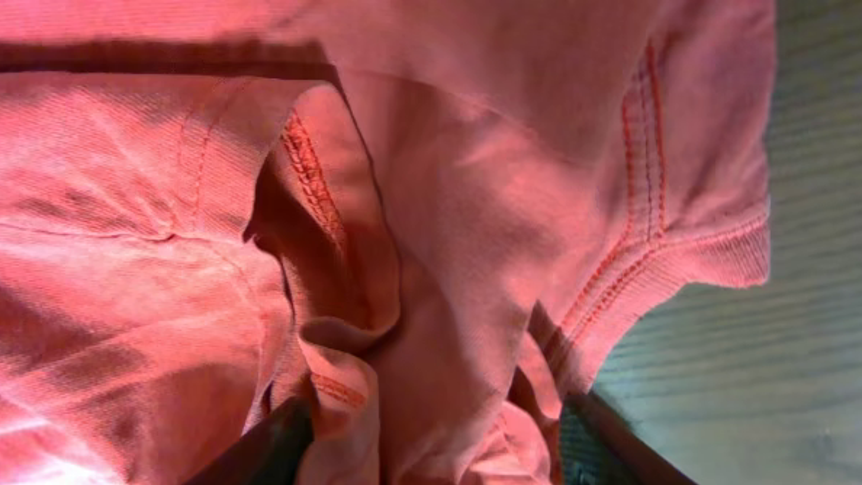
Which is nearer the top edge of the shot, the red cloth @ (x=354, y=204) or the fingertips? the red cloth @ (x=354, y=204)
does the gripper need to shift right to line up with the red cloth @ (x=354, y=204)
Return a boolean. false
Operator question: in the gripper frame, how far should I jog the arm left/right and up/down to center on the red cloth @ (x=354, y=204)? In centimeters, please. left: 1.9, then up: 3.5
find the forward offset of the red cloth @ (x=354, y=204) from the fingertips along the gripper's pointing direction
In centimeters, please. 4.0
